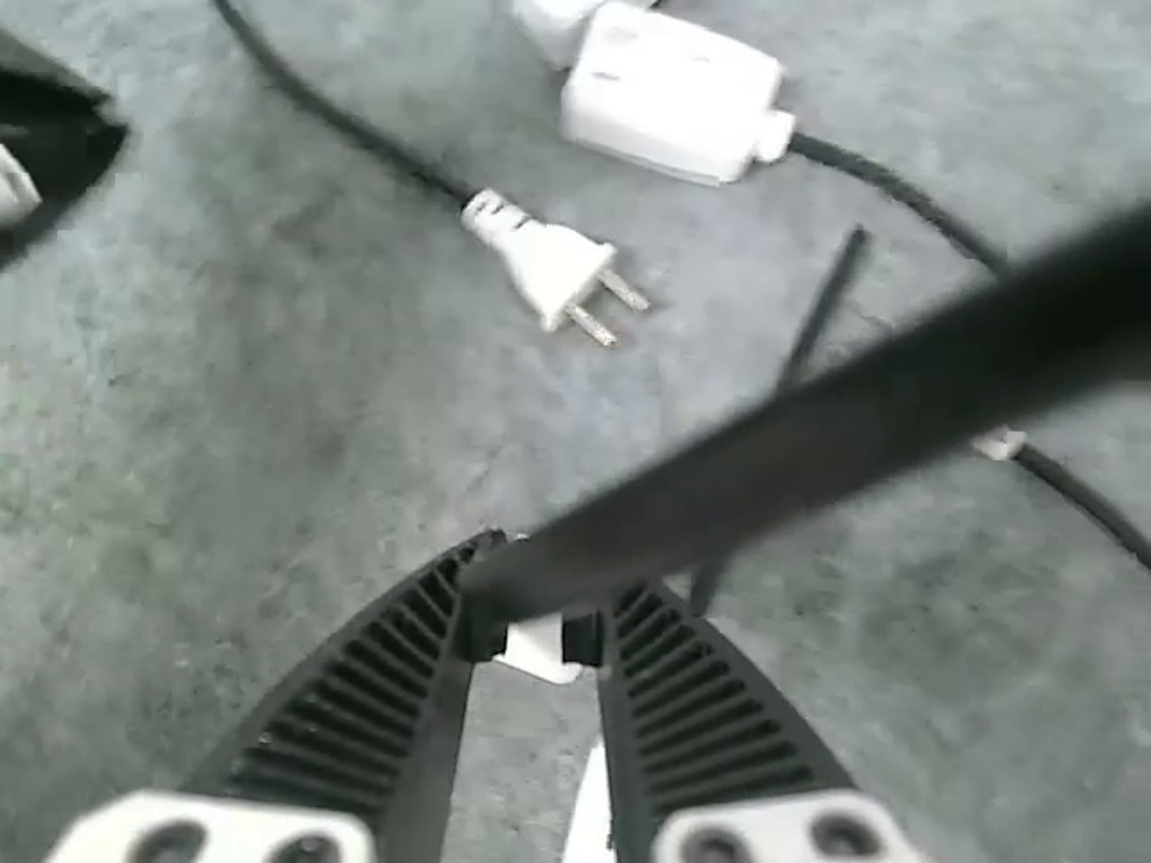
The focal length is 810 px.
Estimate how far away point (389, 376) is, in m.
0.214
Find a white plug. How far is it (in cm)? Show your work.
Pixel: (666, 94)
Opposite edges: (576, 64), (789, 135)
Size in the image = sqrt((789 - 576)^2 + (135 - 64)^2) = 225 px
Actual size: about 5.7 cm
Distance from the camera = focal length * actual size / size in the image = 810 * 5.7 / 225 = 20.5 cm
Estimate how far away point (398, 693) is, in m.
0.093
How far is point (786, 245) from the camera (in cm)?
21.6
